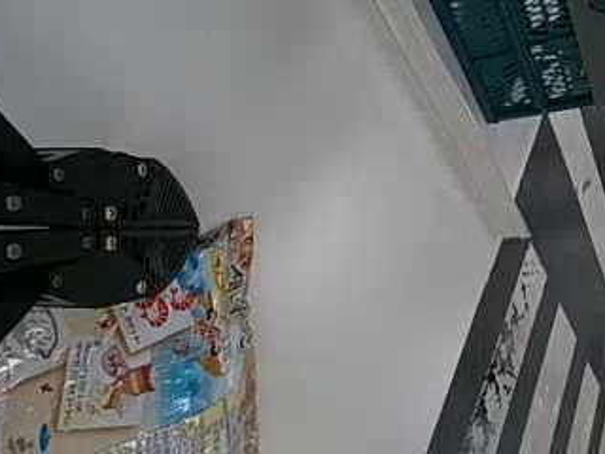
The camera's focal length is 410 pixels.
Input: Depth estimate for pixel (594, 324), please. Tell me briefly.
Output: The distance from the camera to pixel (594, 324) is 3.47 m.
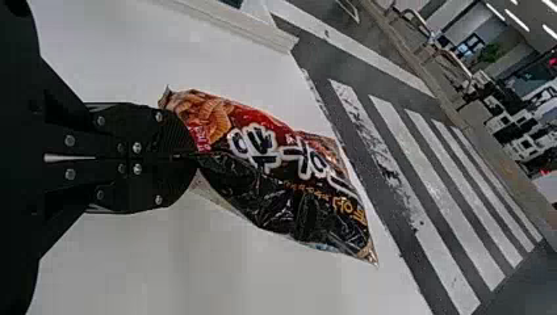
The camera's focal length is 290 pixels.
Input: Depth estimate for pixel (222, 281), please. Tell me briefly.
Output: The distance from the camera to pixel (222, 281) is 0.29 m.
